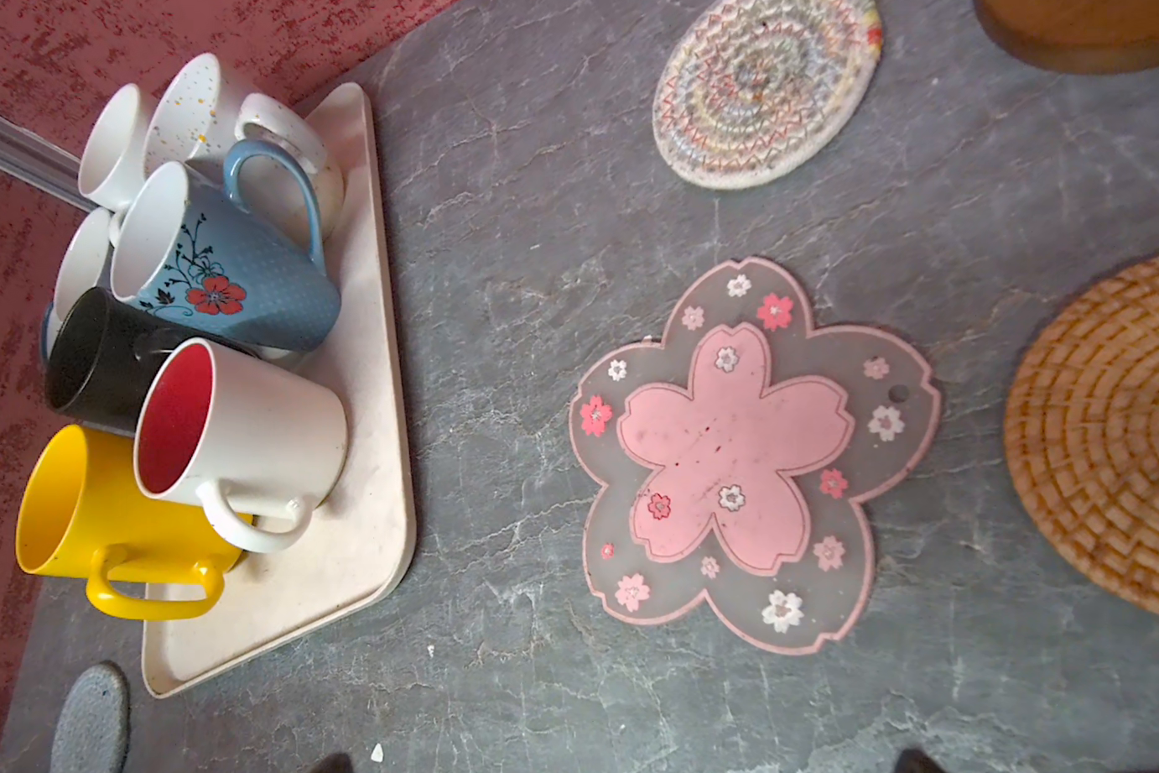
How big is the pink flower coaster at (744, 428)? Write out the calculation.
True span ≈ 13.6 cm
Edge pixels: (672, 619), (804, 293)
Apparent span = sqrt((804 - 672)^2 + (619 - 293)^2) = 352 px
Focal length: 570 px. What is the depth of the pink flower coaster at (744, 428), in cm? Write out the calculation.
Distance from the camera = focal length * true span / apparent span = 570 * 13.6 / 352 = 22.0 cm
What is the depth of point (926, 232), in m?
0.215
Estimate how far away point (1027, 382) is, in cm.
18.5
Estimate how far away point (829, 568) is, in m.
0.203
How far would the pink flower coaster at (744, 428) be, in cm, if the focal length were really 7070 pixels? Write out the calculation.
Distance from the camera = focal length * true span / apparent span = 7070 * 13.6 / 352 = 273.2 cm
